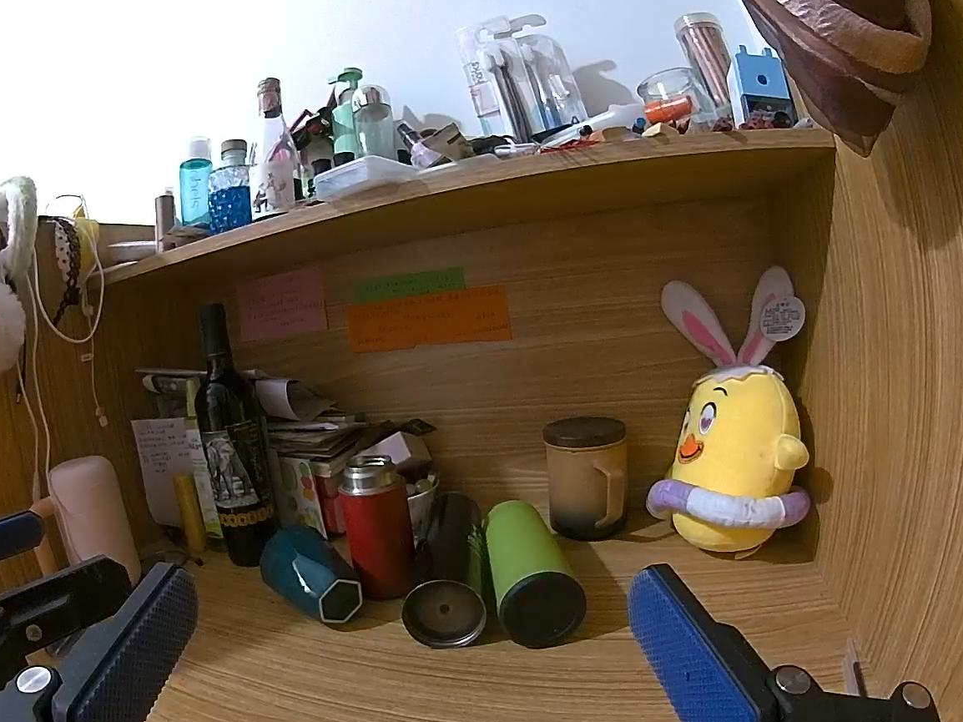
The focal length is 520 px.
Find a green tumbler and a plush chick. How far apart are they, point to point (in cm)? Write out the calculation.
Green tumbler: at (542, 600), depth ≈ 35.4 cm
Plush chick: at (742, 446), depth ≈ 38.1 cm
Difference across the image ≈ 22.2 cm
Depth difference = 38.1 − 35.4 = 2.7 cm
Distance = √(difference across the image² + depth difference²) = √(22.2² + 2.7²) = 22.4 cm
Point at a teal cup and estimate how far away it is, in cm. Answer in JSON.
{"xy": [301, 566], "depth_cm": 43.6}
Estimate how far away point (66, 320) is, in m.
0.52
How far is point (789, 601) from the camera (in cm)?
32.9
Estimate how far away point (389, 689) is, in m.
0.34
